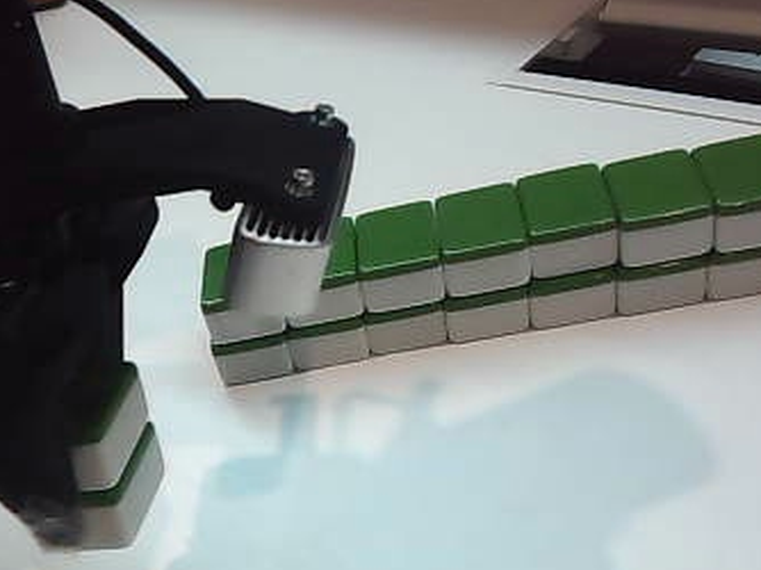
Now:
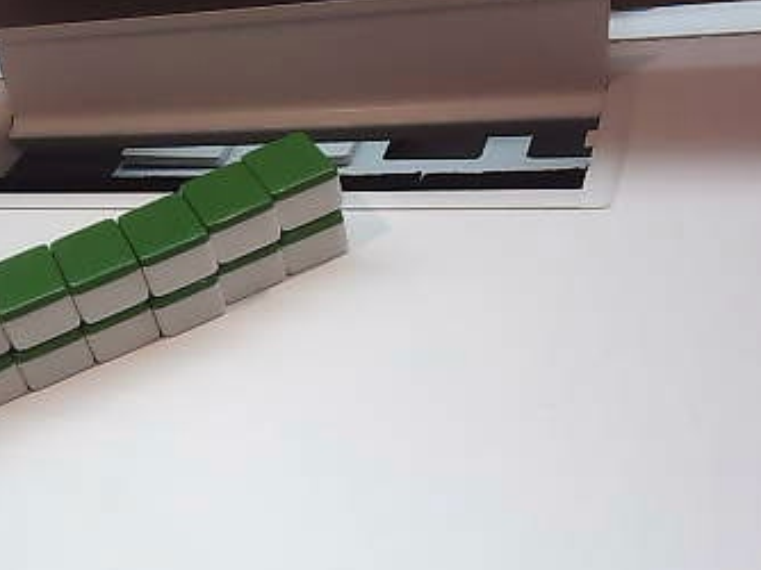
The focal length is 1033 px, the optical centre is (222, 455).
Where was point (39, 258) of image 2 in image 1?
[675, 165]
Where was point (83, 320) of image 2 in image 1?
[714, 247]
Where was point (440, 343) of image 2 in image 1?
out of view
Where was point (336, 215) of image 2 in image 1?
out of view
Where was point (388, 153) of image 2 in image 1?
out of view
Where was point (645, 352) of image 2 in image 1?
out of view
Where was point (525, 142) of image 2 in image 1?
out of view
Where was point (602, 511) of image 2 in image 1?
out of view
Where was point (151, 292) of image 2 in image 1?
out of view
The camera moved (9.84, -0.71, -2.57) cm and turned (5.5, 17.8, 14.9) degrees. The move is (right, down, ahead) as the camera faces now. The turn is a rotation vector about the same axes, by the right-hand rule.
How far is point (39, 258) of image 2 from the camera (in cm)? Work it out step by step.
In image 1: (675, 165)
Lens distortion: small
With the camera's turn undone = (675, 165) rotated by (-5.5, -17.8, -14.9) degrees = (258, 228)
Disparity in x = 258 − 39 = 219 px
Pixels from centre = 258 − 222 = 36 px
Depth = (focal length × move right − pixels from centre × move ahead) / disparity = (1033 × 9.84 − 36 × (-2.57)) / 219 = (10164.72 − (-92.52)) / 219 = 10257.24 / 219 = 46.8 cm
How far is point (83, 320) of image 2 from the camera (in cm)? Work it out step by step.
In image 1: (714, 247)
Lens distortion: small
With the camera's turn undone = (714, 247) rotated by (-5.5, -17.8, -14.9) degrees = (310, 293)
Disparity in x = 310 − 83 = 227 px
Pixels from centre = 310 − 222 = 88 px
Depth = (focal length × move right − pixels from centre × move ahead) / disparity = (1033 × 9.84 − 88 × (-2.57)) / 227 = (10164.72 − (-226.16)) / 227 = 10390.88 / 227 = 45.8 cm
